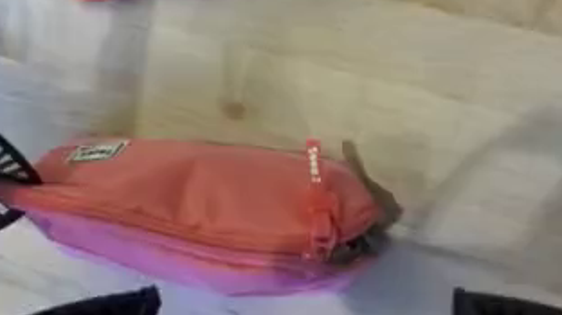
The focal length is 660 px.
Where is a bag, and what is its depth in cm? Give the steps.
Position in the image: (195, 200)
Edge pixels: (25, 214), (394, 219)
Apparent span = √((394 - 25)² + (219 - 214)²) = 369 px
Physical span ≈ 21.1 cm
Depth = focal length · physical span / apparent span = 660 · 21.1 / 369 = 37.7 cm
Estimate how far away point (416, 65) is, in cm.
38.2
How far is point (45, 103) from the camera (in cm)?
45.1
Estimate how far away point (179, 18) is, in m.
0.418
